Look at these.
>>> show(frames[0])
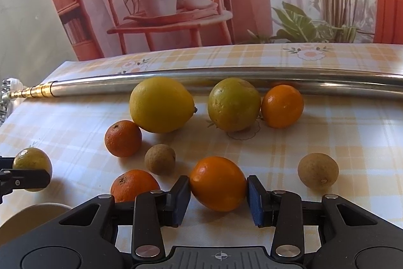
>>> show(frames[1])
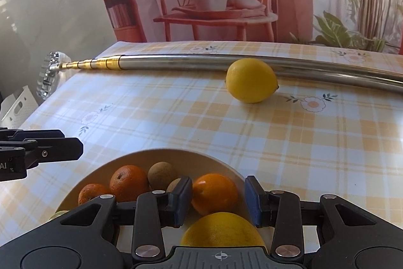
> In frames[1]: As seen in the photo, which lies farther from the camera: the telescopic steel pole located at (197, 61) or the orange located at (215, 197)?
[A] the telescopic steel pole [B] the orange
[A]
